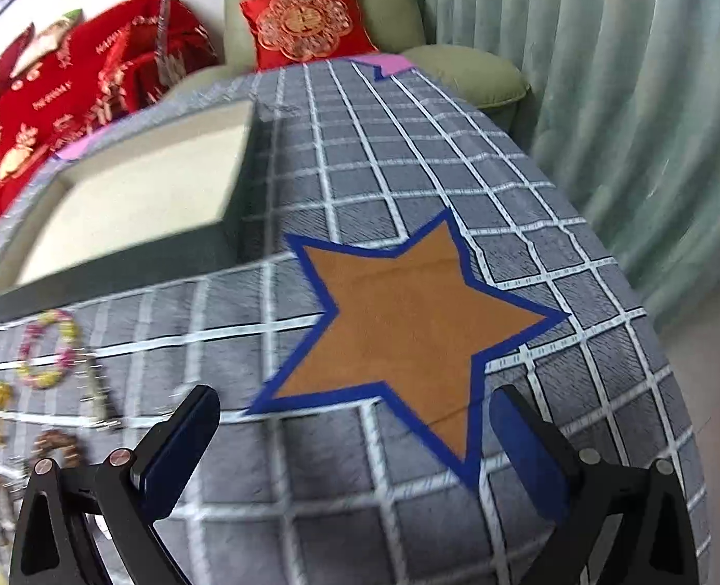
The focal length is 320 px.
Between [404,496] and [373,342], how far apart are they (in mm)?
70

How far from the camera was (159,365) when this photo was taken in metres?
0.14

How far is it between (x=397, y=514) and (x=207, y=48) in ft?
5.71

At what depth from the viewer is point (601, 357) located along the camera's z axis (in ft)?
0.44

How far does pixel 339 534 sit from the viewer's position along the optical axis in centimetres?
9.7

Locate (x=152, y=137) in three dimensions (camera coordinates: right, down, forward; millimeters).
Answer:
(-229, -174, 270)

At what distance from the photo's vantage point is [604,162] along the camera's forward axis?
1.663 ft

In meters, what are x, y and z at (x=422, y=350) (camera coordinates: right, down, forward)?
(0.029, 0.027, 0.143)

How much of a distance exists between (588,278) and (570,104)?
0.68 m

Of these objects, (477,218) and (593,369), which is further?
(477,218)

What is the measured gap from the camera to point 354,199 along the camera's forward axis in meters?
0.21

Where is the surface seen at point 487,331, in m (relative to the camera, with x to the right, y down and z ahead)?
(0.063, 0.019, 0.148)

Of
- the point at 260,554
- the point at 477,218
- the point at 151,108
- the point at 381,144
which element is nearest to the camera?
the point at 260,554

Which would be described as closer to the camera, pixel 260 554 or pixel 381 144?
pixel 260 554

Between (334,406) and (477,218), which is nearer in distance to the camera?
(334,406)

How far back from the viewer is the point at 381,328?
0.15 meters

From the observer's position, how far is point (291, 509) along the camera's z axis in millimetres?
103

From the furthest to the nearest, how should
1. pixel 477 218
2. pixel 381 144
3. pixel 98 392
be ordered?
1. pixel 381 144
2. pixel 477 218
3. pixel 98 392

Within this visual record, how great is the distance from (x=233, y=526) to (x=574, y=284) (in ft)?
0.71

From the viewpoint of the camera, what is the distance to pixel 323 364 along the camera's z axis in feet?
0.46

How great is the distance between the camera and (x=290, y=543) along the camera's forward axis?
94 mm

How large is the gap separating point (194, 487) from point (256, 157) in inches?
9.78

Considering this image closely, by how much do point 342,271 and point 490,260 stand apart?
86 mm
